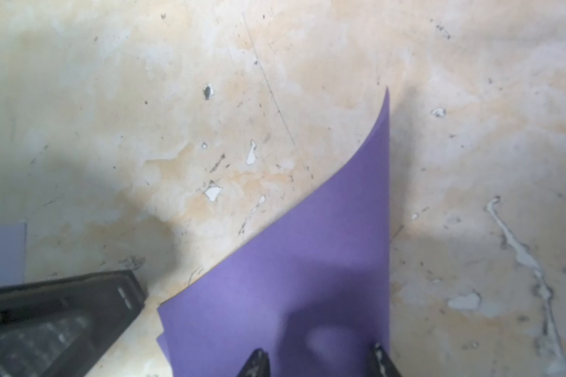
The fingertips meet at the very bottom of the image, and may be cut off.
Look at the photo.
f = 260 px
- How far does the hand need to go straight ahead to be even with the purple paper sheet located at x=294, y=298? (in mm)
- 16 millimeters
